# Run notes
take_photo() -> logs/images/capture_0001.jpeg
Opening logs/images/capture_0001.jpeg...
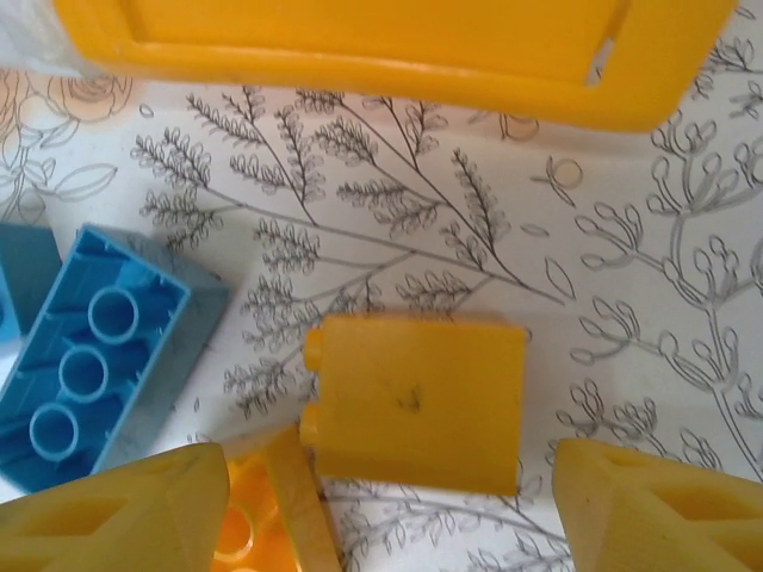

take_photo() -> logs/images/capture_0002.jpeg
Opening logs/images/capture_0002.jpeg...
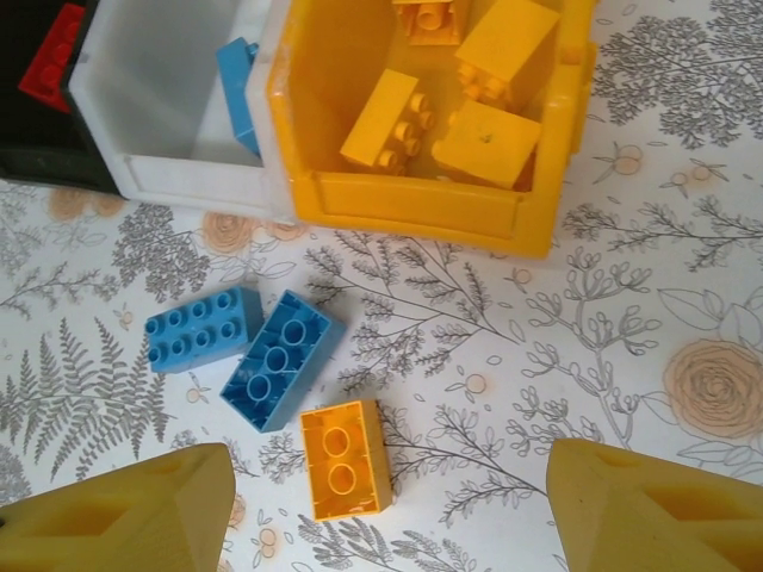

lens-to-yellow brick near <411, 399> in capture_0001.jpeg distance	0.087 meters
